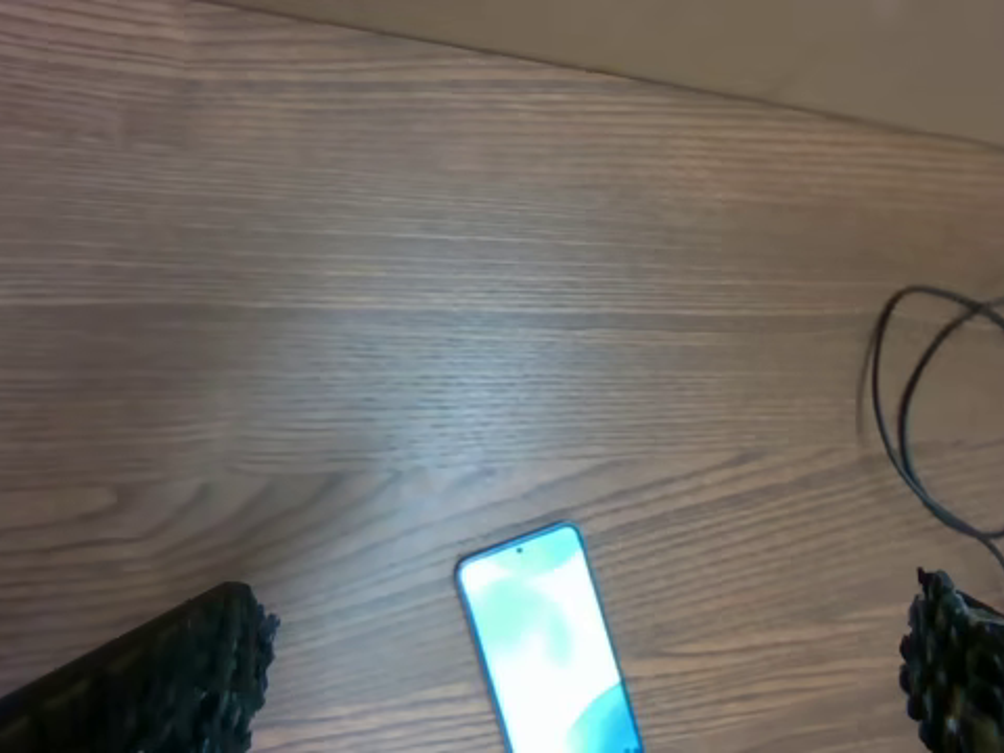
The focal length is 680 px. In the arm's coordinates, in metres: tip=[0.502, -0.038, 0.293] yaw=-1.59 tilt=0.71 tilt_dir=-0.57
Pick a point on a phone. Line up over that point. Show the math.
Phone: at (546, 659)
Spot straight below the gripper: (364, 503)
Gap right in the picture ≈ 0.103 m
Gap up in the picture ≈ -0.090 m
Picture right, in the arm's axes = (cos(yaw), sin(yaw)) = (cos(-1.59), sin(-1.59)) = (-0.019, -1.000)
Picture up, in the arm's axes = (-sin(yaw), cos(yaw)) = (1.000, -0.019)
Move = gap right × picture right + gap up × picture up = 0.103 × (-0.019, -1.000) + (-0.090) × (1.000, -0.019) = (-0.092, -0.101) m
Goal = tip + move = (0.502, -0.038) + (-0.092, -0.101) = (0.410, -0.139) m
Distance to move = √((-0.092)² + (-0.101)²) = 0.137 m
Lined up before moving (within 0.02 m)? 0.137 ≥ 0.02, so no
